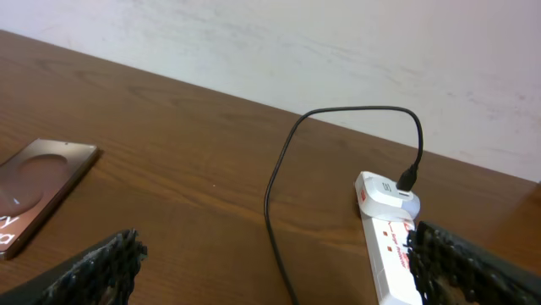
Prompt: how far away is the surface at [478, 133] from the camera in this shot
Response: ~0.581 metres

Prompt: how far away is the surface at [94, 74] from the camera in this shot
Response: ~0.554 metres

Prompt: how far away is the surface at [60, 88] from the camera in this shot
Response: ~0.476 metres

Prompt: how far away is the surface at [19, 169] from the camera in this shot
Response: ~0.294 metres

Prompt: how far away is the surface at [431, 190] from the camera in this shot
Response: ~0.456 metres

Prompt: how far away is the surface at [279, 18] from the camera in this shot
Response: ~0.532 metres

